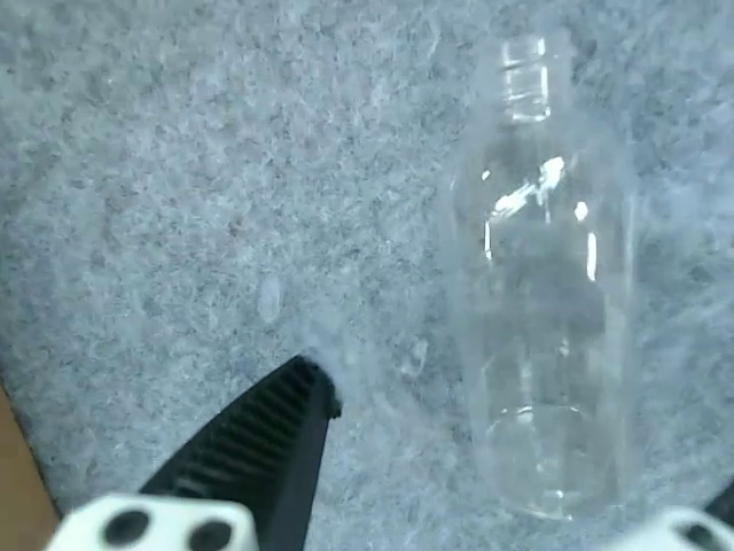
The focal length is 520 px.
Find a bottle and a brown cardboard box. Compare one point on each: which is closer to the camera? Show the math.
Bottle: at (539, 201), depth ≈ 13.4 cm
Brown cardboard box: at (29, 519), depth ≈ 17.2 cm
Comparison: 13.4 < 17.2
Answer: bottle
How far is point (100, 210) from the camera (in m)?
0.140
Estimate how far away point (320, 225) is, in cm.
13.9
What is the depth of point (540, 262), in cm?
14.1
